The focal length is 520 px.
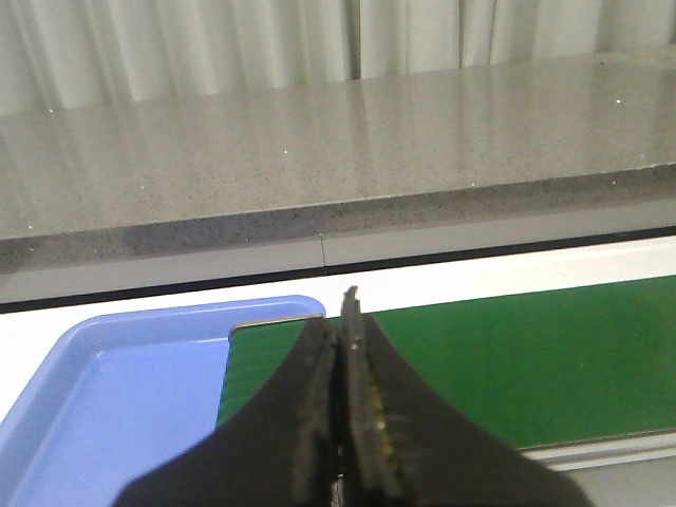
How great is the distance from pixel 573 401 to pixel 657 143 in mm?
454

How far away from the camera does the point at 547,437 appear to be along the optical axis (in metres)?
0.31

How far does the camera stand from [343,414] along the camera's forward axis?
89 mm

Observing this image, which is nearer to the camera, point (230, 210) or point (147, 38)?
point (230, 210)

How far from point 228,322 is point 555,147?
46.9 centimetres

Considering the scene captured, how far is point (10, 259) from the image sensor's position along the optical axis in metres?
0.59

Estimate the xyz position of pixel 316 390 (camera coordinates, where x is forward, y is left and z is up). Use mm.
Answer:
(85, 4, -26)

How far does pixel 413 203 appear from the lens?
595 mm

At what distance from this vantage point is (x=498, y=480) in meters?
0.06

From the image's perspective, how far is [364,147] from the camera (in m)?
0.76

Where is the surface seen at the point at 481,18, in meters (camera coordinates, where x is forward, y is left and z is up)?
(1.164, -0.317, 0.472)

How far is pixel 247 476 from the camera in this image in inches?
2.43

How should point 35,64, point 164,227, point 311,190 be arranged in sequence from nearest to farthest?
point 164,227 → point 311,190 → point 35,64

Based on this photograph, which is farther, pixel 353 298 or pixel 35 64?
pixel 35 64

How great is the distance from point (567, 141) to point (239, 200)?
0.44 m

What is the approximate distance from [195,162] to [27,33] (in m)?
0.60

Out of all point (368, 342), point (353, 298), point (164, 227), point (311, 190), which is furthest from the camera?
point (311, 190)

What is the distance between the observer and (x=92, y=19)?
1.06m

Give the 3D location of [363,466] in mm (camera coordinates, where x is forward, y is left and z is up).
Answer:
(72, -3, -33)

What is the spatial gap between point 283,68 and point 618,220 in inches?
31.85

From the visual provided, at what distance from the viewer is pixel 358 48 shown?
118.8cm

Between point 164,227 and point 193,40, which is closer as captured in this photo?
point 164,227

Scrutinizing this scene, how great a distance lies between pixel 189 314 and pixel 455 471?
49.1cm
